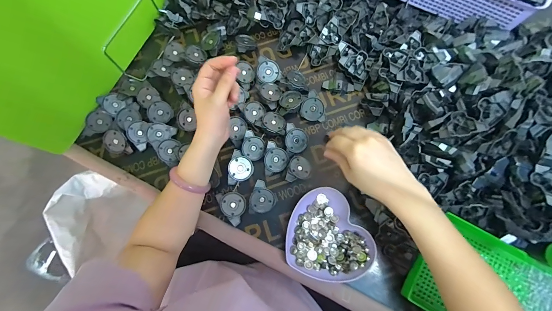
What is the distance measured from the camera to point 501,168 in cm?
39.5

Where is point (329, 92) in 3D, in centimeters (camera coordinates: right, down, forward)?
(10.5, -12.3, 51.5)

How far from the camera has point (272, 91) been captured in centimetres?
49.9

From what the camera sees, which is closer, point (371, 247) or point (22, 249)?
point (371, 247)

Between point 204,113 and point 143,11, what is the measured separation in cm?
30.0

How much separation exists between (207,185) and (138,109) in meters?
0.223

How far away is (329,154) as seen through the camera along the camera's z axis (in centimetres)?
38.8

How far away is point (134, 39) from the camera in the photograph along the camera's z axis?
1.688 feet

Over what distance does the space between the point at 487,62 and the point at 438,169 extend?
20.1 cm

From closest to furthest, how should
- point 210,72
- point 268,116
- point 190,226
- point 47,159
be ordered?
point 210,72
point 190,226
point 268,116
point 47,159

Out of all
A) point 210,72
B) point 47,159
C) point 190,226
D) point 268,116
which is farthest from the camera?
point 47,159

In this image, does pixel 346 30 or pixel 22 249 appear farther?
pixel 22 249

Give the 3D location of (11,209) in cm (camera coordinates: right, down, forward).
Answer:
(-119.4, 24.6, 117.0)

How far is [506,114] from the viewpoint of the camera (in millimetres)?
407

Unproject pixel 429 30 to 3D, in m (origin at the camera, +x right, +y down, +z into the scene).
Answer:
(0.271, -0.220, 0.464)

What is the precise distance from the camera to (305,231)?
439 mm

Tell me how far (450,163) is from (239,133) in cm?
35.0

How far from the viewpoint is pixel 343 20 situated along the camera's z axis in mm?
526

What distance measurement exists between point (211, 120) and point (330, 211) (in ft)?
0.808

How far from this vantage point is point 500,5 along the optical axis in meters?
0.460

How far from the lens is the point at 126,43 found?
0.503 metres

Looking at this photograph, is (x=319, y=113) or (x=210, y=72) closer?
(x=210, y=72)

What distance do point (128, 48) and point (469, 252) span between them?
640mm
